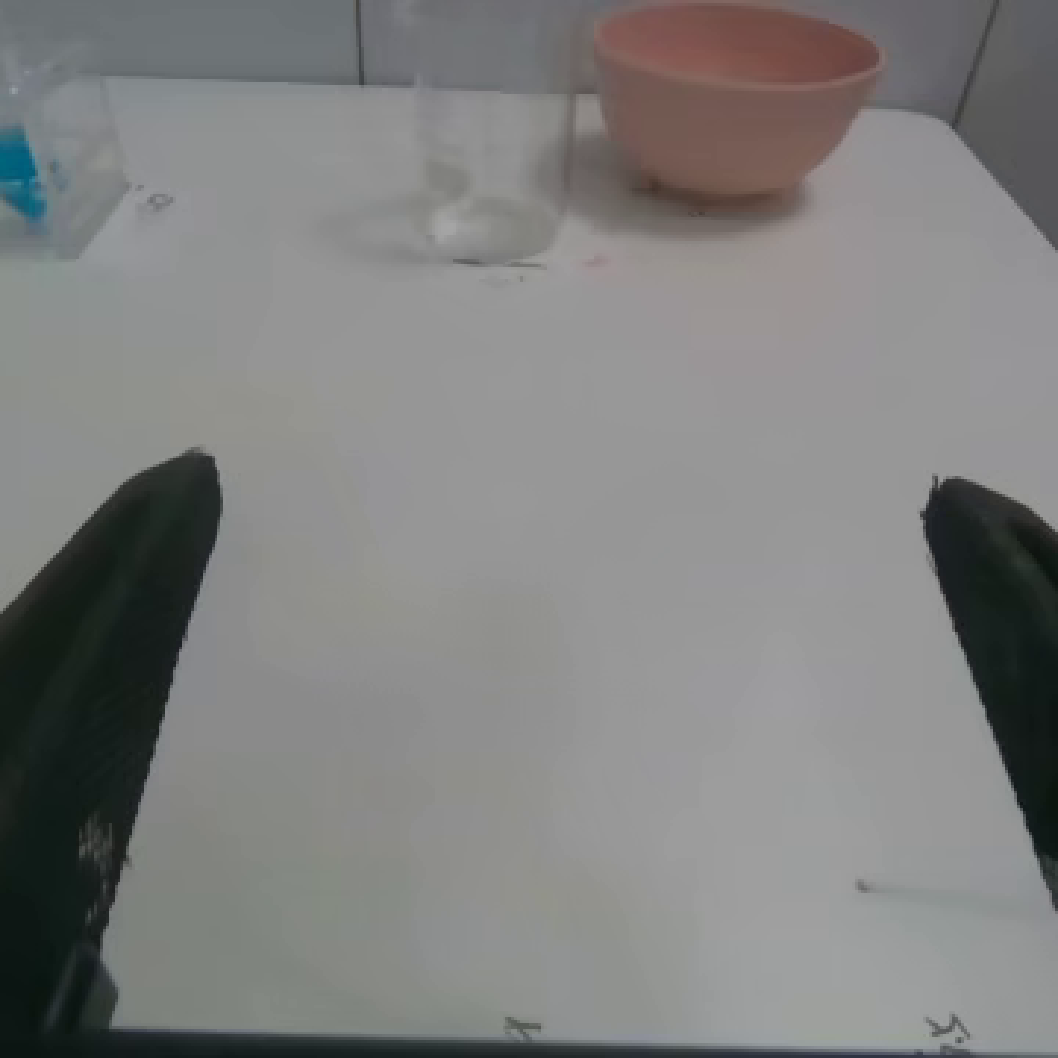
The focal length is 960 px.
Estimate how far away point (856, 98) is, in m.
0.46
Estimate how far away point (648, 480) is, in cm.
34.0
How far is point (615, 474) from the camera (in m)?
0.34
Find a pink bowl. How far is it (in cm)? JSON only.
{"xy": [730, 54], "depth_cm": 54.8}
